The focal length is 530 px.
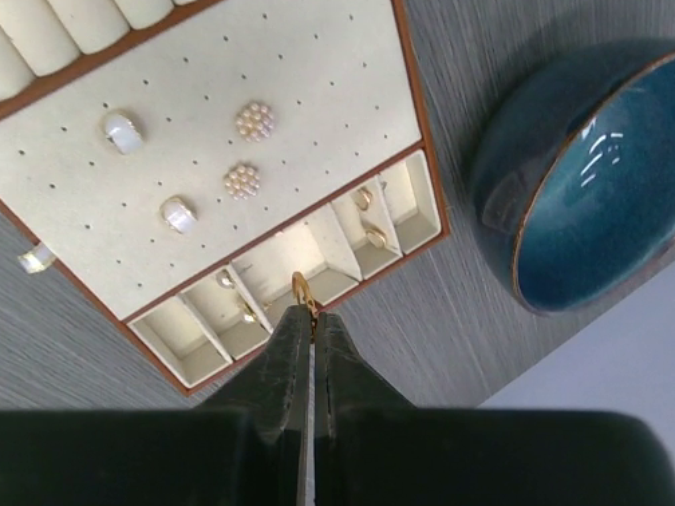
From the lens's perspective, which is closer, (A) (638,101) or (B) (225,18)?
(B) (225,18)

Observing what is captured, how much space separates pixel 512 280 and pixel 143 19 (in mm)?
183

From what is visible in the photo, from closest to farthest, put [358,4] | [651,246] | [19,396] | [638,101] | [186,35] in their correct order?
1. [186,35]
2. [358,4]
3. [19,396]
4. [638,101]
5. [651,246]

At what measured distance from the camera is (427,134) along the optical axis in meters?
0.230

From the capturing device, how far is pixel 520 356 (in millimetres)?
443

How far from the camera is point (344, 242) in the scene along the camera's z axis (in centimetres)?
24.7

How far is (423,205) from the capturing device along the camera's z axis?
263 mm

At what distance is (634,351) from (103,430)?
1.741ft

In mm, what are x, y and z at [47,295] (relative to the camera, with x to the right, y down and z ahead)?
(-120, 17, 212)

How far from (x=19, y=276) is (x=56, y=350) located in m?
0.043

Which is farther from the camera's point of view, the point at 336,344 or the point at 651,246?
the point at 651,246

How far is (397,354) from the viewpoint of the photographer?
355 mm

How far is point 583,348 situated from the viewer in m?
0.490

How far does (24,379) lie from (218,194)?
0.129 m

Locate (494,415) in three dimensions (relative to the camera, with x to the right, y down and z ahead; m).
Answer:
(0.010, 0.011, 0.034)

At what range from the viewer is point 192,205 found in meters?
0.194

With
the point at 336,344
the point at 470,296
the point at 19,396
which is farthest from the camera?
the point at 470,296

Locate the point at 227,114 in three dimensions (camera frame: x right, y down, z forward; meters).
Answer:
(-0.038, -0.048, 0.181)

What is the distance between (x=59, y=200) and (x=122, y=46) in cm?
5.4

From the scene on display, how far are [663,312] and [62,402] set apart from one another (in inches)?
19.55

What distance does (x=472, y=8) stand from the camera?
0.758ft

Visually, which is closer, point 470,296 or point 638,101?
point 638,101

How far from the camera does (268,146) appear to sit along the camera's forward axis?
0.196 m
